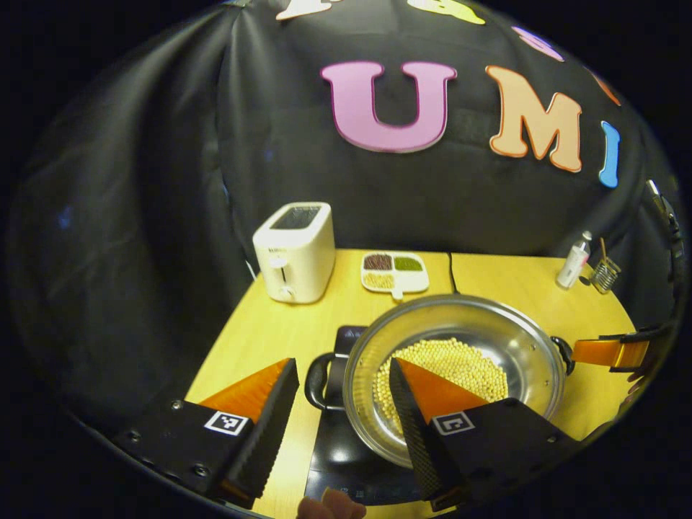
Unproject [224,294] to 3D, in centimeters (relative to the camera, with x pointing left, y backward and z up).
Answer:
(38.8, -65.6, -12.5)

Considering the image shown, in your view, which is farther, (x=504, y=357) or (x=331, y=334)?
(x=331, y=334)

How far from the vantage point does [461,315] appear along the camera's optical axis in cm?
29.3

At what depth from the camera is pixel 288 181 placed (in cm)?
56.5

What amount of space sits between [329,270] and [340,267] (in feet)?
0.19

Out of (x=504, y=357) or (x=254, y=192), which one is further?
(x=254, y=192)

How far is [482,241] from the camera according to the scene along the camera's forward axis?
1.906 feet

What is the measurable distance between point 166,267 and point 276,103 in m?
0.55

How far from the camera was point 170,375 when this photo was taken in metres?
0.42

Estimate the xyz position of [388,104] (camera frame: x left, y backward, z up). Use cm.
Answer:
(-10.1, -41.6, 41.3)

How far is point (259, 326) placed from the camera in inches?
16.22

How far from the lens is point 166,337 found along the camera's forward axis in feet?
1.43

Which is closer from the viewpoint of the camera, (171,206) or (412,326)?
(412,326)

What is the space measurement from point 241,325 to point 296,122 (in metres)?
0.55

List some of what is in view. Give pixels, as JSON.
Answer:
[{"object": "induction cooktop", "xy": [344, 447]}]

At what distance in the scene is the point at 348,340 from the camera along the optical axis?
0.32 meters

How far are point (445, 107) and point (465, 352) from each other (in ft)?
1.86

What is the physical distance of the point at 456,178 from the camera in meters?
0.49
